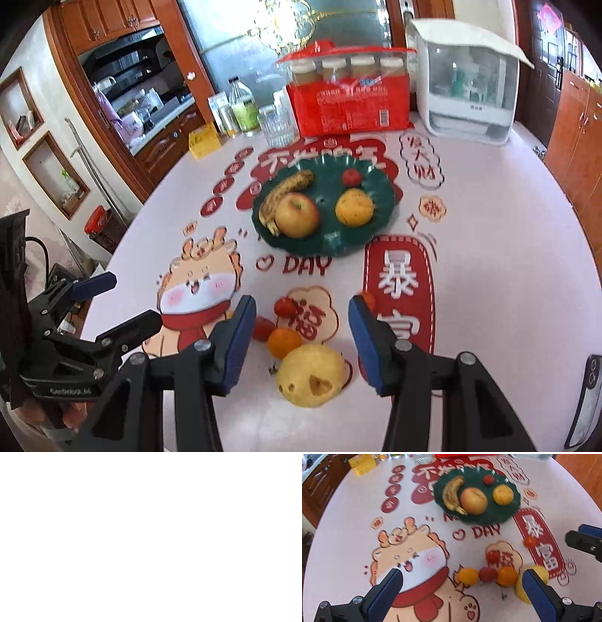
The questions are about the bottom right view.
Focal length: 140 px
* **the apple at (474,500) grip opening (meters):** 0.068
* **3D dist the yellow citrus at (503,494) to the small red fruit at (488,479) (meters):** 0.092
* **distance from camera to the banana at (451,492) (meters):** 0.337
